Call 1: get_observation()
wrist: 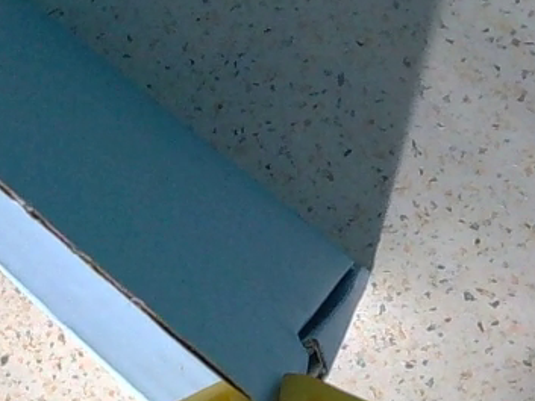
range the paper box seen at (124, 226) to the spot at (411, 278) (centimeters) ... 14
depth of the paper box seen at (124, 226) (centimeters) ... 12
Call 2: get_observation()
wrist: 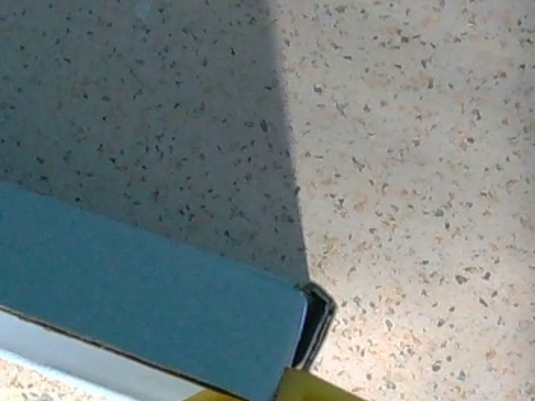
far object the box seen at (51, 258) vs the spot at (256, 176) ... spot at (256, 176)
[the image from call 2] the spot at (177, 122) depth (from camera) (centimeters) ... 24
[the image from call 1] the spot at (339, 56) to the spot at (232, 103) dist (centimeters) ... 5
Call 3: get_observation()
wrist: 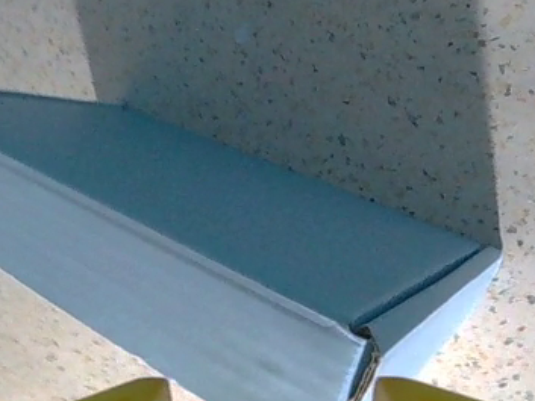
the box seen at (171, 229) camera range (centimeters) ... 14
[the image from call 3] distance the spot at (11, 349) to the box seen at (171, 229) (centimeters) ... 28
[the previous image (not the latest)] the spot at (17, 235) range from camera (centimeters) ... 12
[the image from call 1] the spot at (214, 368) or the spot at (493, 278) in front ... spot at (214, 368)
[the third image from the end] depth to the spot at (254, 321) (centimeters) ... 12
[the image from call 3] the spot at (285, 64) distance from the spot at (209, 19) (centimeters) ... 5
